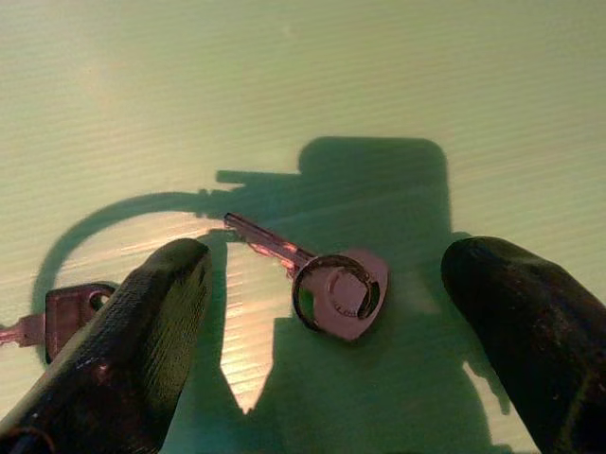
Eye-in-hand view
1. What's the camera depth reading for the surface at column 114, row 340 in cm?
6.0 centimeters
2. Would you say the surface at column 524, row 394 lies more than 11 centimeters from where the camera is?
No
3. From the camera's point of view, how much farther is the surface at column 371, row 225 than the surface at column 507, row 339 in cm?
3.9 centimeters
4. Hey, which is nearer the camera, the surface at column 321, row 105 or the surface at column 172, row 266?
The surface at column 172, row 266
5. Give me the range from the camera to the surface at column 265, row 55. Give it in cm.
12.7 centimeters
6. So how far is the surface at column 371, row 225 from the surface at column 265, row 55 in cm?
6.7 centimeters
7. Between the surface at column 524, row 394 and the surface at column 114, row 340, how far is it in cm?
7.5 centimeters
